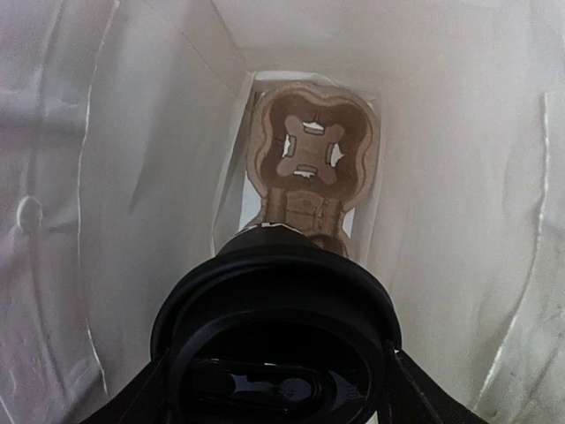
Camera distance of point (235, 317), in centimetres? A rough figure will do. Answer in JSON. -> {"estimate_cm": 7}
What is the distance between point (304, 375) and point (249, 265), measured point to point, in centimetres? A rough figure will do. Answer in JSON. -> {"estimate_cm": 4}
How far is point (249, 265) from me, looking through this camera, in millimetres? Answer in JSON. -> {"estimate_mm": 85}
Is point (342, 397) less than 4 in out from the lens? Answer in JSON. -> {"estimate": true}
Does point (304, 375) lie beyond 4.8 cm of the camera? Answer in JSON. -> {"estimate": true}
